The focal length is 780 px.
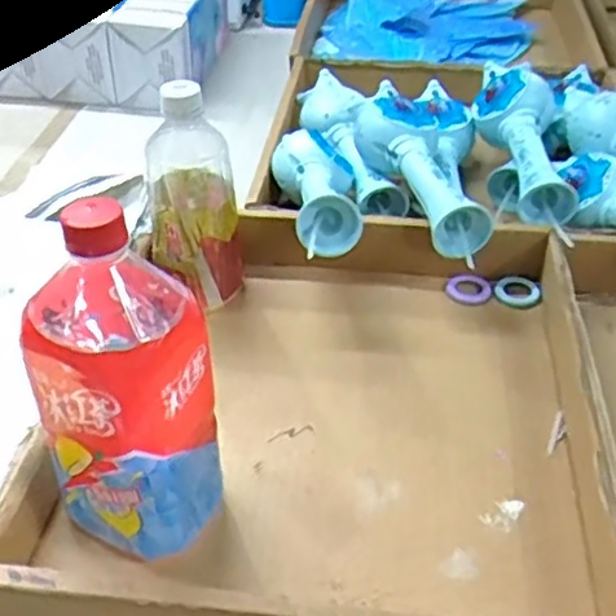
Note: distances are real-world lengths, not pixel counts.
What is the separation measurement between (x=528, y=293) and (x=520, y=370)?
88 mm

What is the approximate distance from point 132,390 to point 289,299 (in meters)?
0.29

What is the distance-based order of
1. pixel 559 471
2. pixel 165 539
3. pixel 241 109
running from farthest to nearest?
pixel 241 109 > pixel 559 471 > pixel 165 539

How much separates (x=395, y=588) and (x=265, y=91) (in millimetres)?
699

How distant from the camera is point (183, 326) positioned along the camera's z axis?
399 millimetres

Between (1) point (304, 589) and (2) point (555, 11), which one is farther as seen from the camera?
(2) point (555, 11)

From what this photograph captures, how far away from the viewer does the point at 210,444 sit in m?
0.46

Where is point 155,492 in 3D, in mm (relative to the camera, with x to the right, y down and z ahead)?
(-83, 100, 428)

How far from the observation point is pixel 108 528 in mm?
464

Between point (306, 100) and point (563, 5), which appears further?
point (563, 5)

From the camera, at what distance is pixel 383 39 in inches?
40.48

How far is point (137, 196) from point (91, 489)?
300 mm

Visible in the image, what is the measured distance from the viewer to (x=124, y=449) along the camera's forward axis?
0.40 m

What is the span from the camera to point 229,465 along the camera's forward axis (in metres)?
0.53

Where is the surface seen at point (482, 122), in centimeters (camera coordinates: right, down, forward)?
(17.2, -18.4, 77.0)

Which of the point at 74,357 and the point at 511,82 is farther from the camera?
the point at 511,82

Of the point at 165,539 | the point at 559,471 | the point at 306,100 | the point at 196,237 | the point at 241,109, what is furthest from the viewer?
the point at 241,109

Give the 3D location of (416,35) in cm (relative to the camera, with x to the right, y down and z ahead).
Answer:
(14.5, -36.5, 103.5)

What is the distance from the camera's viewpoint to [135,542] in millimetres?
456

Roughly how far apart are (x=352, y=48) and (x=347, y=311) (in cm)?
49.3

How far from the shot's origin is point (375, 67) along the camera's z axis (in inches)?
36.59

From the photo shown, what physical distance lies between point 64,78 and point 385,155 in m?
0.46

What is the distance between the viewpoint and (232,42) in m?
1.07
